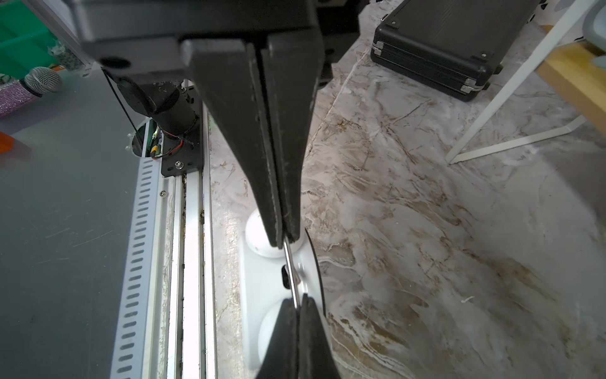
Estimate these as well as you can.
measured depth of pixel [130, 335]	27.0cm.
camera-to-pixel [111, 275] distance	30.4cm.
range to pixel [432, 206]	30.6cm.
